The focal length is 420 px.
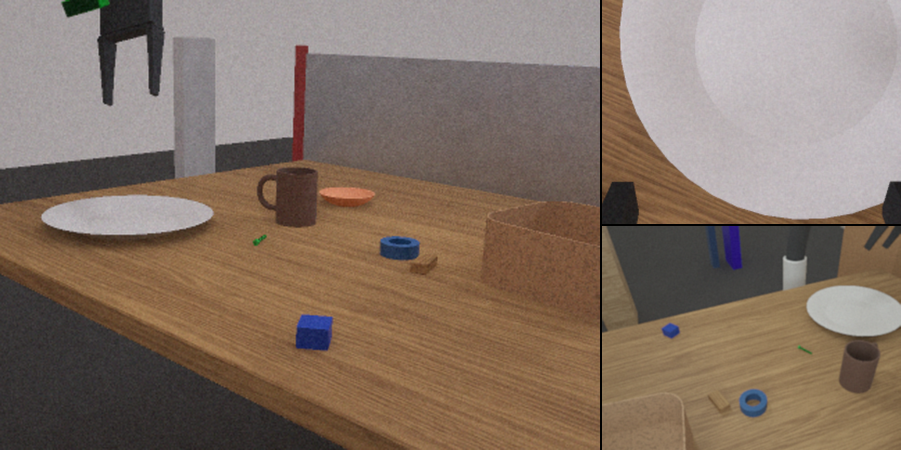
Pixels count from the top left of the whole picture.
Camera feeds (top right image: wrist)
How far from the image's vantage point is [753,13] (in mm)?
310

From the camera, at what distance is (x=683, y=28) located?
0.320 meters

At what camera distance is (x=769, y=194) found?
334 millimetres

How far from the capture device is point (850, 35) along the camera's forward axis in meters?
0.302

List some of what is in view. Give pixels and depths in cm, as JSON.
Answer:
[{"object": "plate", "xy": [806, 48], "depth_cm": 31.0}]

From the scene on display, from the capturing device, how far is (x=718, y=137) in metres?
0.337
